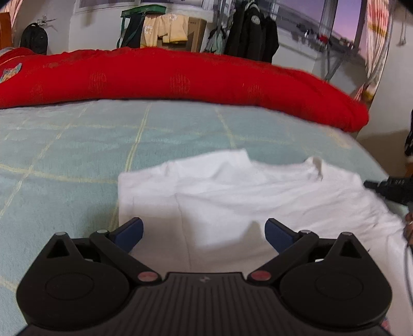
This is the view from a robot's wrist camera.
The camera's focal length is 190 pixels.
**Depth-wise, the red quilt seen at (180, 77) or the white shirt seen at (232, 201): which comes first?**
the white shirt

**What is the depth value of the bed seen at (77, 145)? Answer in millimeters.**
237 millimeters

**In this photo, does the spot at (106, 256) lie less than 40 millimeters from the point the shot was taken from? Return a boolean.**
false

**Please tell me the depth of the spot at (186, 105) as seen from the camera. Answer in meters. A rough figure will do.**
0.41 meters

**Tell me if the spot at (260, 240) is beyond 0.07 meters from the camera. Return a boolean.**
true

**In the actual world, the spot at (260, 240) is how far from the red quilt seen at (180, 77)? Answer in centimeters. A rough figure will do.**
38 centimeters

